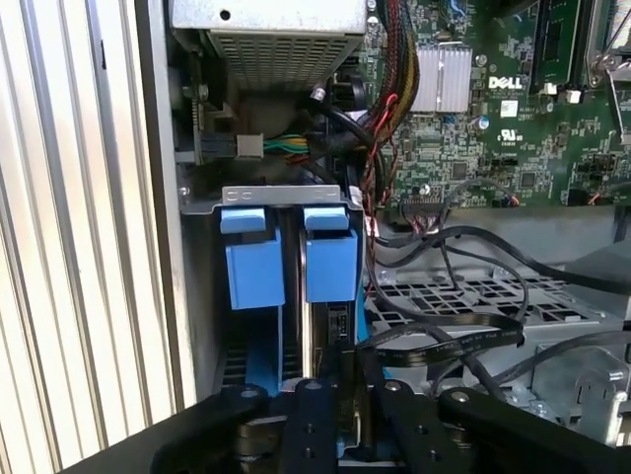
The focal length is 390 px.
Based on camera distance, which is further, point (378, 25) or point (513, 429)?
point (378, 25)

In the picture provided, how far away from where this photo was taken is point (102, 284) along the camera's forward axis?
0.973 ft

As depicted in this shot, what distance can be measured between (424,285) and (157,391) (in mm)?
235

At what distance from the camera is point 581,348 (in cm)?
21.2

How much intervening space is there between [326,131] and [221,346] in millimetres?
149

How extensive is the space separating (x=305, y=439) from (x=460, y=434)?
0.127ft

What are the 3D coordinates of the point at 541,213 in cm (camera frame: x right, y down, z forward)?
(19.2, -2.4, 32.8)

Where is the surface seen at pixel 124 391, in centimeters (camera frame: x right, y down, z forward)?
(-15.6, 12.2, 31.7)

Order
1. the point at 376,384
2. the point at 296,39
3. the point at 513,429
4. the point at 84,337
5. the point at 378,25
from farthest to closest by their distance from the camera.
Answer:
1. the point at 84,337
2. the point at 378,25
3. the point at 296,39
4. the point at 376,384
5. the point at 513,429

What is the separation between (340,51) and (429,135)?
0.508 ft

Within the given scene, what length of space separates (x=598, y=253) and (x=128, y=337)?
35.4cm

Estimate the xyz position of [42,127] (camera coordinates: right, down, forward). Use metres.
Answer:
(-0.188, -0.079, 0.267)

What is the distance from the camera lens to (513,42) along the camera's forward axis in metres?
0.278

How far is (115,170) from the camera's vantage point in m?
0.281

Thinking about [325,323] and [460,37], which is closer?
[325,323]

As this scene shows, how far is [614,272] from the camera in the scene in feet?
0.835

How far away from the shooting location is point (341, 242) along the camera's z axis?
0.152 meters

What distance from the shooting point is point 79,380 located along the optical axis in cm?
31.0

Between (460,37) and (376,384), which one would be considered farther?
(460,37)

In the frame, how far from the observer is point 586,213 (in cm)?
33.2

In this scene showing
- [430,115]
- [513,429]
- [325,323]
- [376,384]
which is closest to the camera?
[513,429]

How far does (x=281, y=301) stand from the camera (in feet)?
0.513

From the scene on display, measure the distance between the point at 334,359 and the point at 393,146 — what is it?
18.3cm
